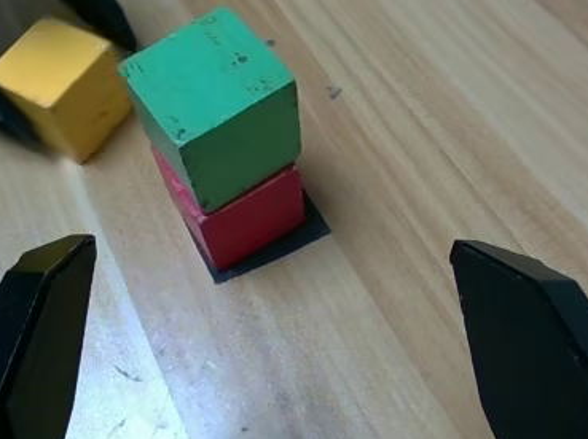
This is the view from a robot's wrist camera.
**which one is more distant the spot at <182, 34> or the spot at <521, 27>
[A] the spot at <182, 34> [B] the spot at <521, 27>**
[B] the spot at <521, 27>

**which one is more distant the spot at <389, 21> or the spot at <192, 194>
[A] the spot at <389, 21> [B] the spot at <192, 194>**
[A] the spot at <389, 21>

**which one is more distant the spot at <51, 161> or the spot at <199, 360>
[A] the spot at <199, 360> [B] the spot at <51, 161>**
[B] the spot at <51, 161>

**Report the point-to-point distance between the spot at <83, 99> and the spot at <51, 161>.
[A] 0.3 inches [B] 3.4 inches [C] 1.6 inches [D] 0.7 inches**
[C] 1.6 inches

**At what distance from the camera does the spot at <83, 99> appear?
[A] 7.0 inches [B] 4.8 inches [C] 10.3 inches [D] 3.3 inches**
[C] 10.3 inches

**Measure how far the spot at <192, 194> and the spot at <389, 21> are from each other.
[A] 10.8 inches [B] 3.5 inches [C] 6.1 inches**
[C] 6.1 inches

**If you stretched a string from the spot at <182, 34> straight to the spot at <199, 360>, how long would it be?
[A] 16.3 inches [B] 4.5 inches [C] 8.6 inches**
[B] 4.5 inches

